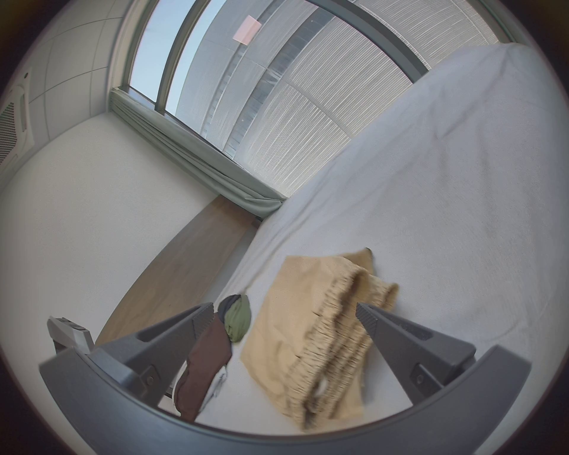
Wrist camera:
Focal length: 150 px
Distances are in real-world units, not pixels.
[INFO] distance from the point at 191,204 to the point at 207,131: 649 mm
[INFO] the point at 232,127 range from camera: 1040 mm
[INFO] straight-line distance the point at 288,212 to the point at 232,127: 849 mm
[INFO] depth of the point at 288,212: 834 mm
